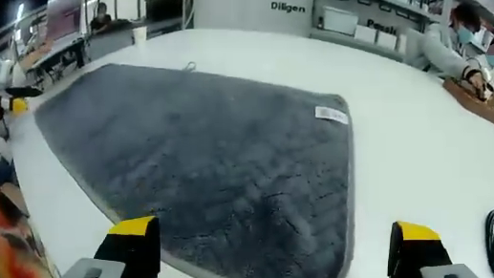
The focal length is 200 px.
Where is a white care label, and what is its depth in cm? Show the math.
Location: (322, 113)
Edge pixels: (315, 111), (348, 118)
Size in pixels = √((348 − 315)² + (118 − 111)²) = 34 px
Real size ≈ 5.4 cm
Distance = focal length × real size ÷ size in pixels = 200 × 5.4 ÷ 34 = 31.8 cm
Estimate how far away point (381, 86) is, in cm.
48.4
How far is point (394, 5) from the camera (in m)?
1.883
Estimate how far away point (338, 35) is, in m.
1.947
